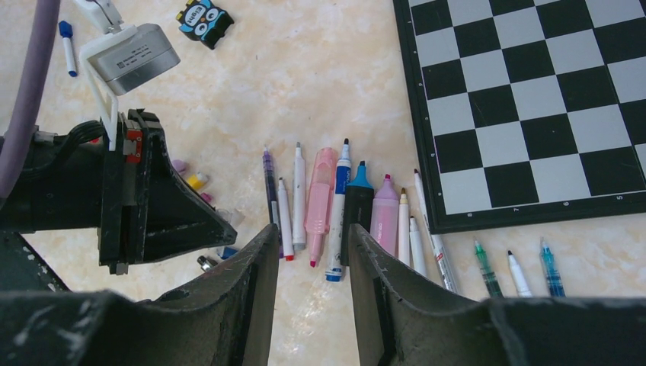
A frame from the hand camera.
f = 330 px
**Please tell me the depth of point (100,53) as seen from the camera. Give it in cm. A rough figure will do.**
17 cm

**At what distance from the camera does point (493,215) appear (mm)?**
268 mm

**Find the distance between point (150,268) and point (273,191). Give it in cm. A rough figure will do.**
17 cm

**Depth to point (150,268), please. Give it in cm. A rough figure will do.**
37 cm

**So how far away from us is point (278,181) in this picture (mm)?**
351 mm

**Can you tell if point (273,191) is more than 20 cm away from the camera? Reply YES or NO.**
YES

